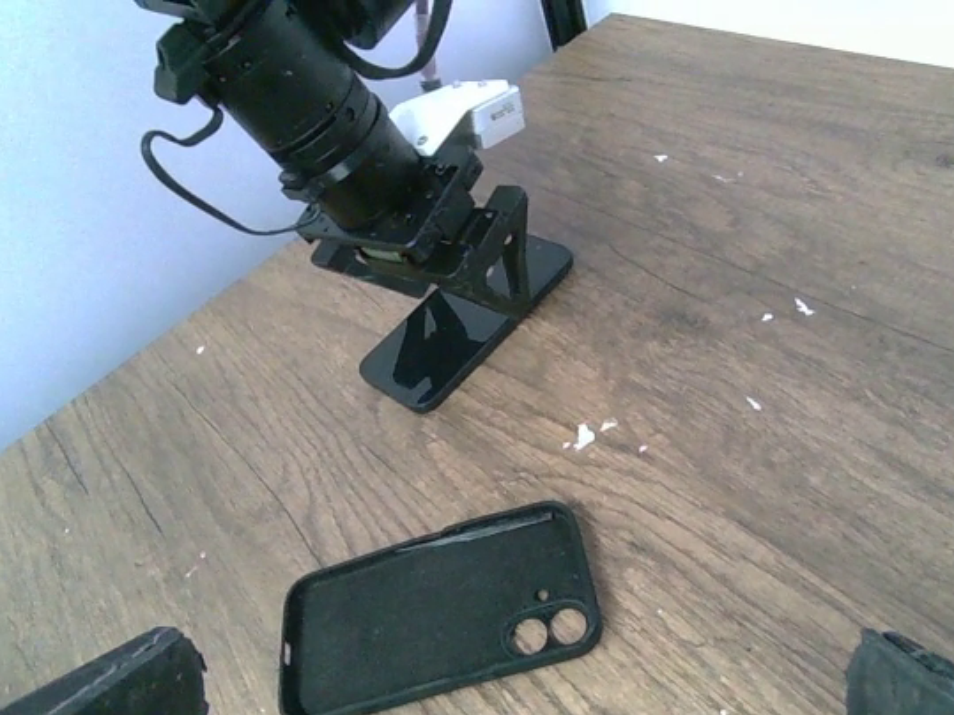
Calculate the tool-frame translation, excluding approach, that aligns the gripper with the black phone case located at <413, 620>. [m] 0.051 m left, 0.149 m down
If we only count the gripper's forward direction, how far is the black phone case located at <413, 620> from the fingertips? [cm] 18.3 cm
